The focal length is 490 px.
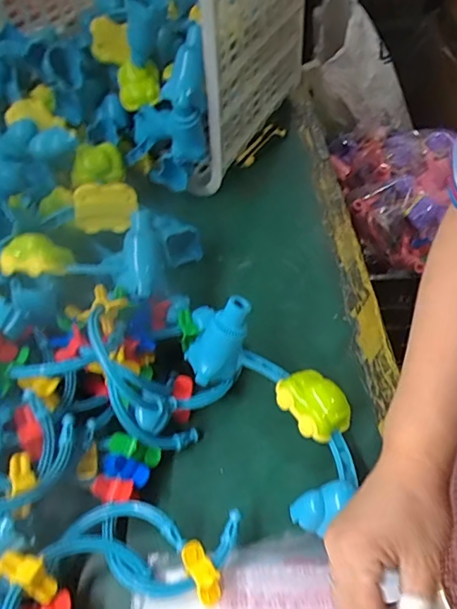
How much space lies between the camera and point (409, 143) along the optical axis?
1.335 metres

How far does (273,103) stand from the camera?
0.950 metres

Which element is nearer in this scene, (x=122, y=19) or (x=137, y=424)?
(x=137, y=424)

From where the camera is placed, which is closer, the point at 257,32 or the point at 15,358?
the point at 15,358

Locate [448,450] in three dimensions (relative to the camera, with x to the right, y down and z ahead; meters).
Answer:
(0.136, 0.090, 0.302)

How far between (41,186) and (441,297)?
1.939 feet

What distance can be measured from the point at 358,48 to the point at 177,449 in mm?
1393

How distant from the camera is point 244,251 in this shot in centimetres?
75.8

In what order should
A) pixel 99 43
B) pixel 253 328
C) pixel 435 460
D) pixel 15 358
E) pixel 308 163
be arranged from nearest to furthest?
pixel 435 460, pixel 15 358, pixel 253 328, pixel 99 43, pixel 308 163

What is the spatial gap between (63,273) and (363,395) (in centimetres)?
37.8

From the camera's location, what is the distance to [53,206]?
68.5cm

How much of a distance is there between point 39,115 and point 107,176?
13.0 cm

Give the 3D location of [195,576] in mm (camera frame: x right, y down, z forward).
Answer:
(-30, 246, 440)

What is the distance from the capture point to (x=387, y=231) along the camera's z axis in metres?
1.178

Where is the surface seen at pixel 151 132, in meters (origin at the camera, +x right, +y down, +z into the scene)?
(-0.120, -0.268, 0.759)

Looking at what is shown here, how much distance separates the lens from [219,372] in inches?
22.21

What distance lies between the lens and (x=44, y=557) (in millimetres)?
430

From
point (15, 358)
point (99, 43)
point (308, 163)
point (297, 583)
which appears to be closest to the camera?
point (297, 583)

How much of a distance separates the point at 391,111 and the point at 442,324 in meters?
1.416

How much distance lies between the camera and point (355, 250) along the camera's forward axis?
29.09 inches

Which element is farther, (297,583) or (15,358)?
(15,358)

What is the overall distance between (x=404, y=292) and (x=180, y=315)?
73.4cm

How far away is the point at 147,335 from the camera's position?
57.1 cm
